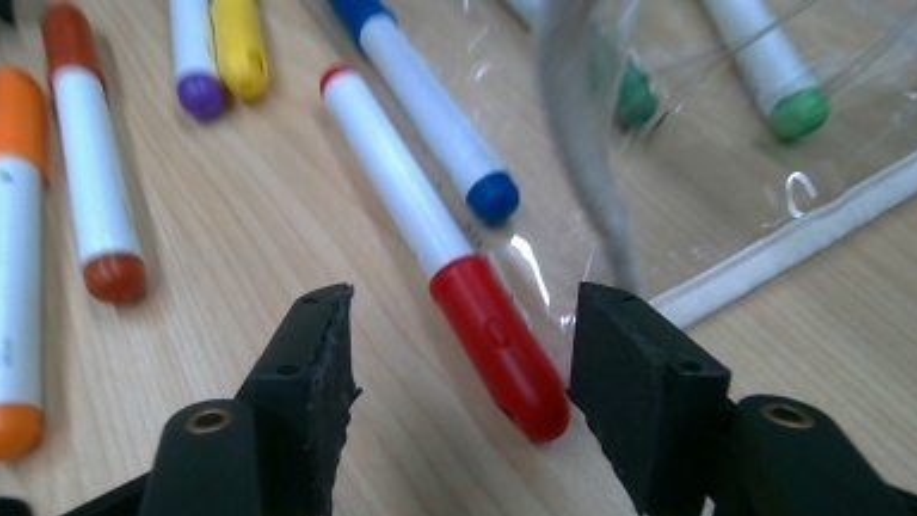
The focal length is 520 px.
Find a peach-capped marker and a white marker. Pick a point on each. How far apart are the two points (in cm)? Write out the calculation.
Peach-capped marker: pixel (108, 254), depth ≈ 13.5 cm
White marker: pixel (199, 89), depth ≈ 17.0 cm
Offset in the image plane ≈ 5.7 cm
Depth offset = 17.0 - 13.5 = 3.5 cm
Total distance = sqrt(offset in the image plane^2 + depth offset^2) = sqrt(5.7^2 + 3.5^2) = 6.7 cm
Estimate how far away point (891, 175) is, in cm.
15.5
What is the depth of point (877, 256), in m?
0.147
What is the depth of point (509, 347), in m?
0.121
